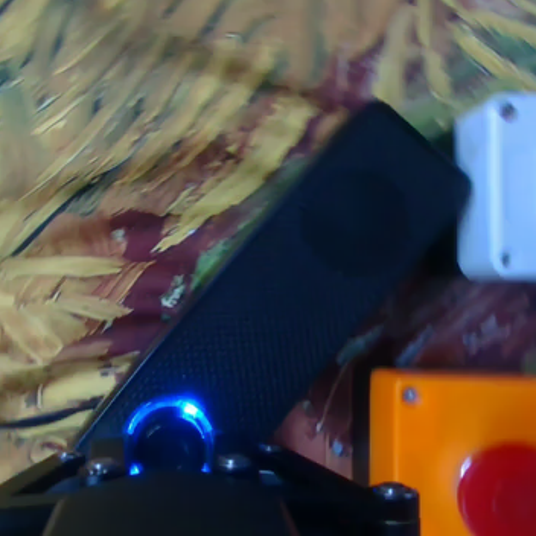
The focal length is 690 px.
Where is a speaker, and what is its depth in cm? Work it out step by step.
Pixel: (350, 229)
Endpoints: (222, 268), (329, 361)
Size in the image = √((329 - 222)² + (361 - 268)²) = 142 px
True size ≈ 5.6 cm
Distance from the camera = focal length × true size / size in the image = 690 × 5.6 / 142 = 27.2 cm
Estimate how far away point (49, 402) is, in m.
0.324
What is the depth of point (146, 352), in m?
0.274
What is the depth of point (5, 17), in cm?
33.8
